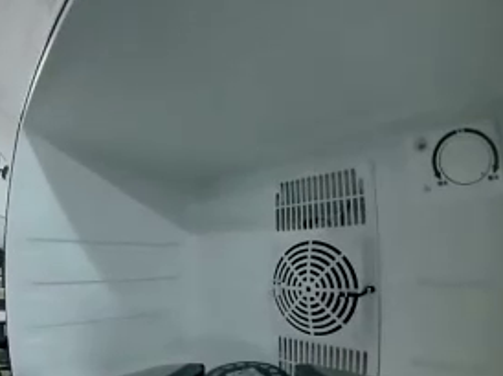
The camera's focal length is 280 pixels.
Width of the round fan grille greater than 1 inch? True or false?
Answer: true
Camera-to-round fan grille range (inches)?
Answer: 9.1
